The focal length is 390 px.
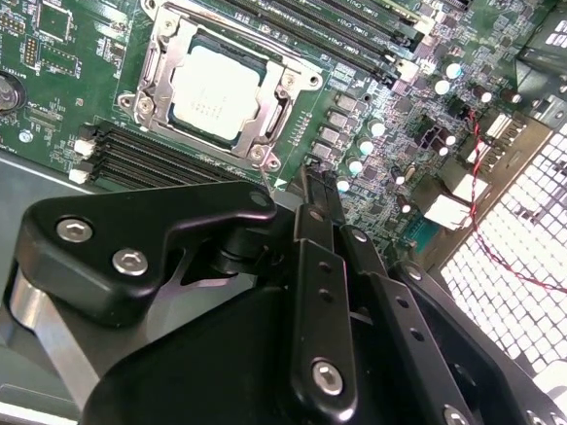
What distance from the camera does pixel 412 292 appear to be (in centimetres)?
11.0

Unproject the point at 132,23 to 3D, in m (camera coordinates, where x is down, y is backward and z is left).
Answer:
(-0.100, -0.202, 0.080)

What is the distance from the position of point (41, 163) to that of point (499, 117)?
27.9 cm

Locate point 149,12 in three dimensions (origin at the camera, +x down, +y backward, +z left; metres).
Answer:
(-0.104, -0.198, 0.070)

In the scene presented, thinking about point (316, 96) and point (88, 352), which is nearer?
point (88, 352)

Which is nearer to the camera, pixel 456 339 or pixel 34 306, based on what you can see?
pixel 34 306

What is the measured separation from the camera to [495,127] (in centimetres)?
21.3

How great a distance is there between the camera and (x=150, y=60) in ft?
0.677

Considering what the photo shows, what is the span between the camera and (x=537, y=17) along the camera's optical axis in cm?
19.8

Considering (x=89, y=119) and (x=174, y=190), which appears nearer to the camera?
(x=174, y=190)

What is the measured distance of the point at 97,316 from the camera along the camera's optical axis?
0.070m

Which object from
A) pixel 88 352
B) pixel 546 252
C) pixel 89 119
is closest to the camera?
pixel 88 352

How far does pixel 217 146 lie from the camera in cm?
23.0

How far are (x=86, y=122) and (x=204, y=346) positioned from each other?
0.683ft

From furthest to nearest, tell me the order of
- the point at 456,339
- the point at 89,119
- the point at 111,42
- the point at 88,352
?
the point at 89,119 → the point at 111,42 → the point at 456,339 → the point at 88,352

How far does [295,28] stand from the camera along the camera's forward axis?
0.658 feet

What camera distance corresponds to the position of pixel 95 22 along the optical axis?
20.3 cm

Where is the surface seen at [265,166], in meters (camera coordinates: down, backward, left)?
(-0.029, -0.242, 0.011)

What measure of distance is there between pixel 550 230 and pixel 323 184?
0.110 metres

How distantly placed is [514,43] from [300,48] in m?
0.115

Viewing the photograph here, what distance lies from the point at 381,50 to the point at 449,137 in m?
0.063

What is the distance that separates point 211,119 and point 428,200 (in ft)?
0.446

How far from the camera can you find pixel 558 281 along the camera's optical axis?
0.531ft
